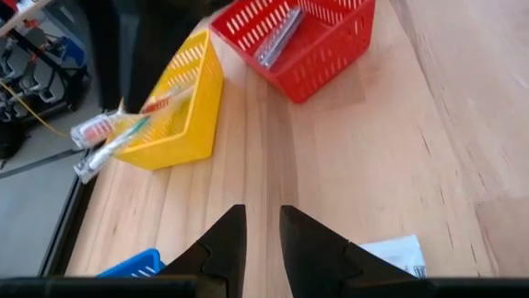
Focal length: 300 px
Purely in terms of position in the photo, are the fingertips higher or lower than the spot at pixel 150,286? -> higher
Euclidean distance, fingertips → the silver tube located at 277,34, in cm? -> 28.5 cm
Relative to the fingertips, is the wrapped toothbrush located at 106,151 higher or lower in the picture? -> higher
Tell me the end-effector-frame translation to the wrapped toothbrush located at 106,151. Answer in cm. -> left 13.8 cm, down 2.8 cm, forward 18.2 cm
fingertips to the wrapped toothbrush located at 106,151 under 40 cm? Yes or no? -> yes
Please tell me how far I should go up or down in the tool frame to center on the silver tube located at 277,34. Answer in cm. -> up 8.3 cm
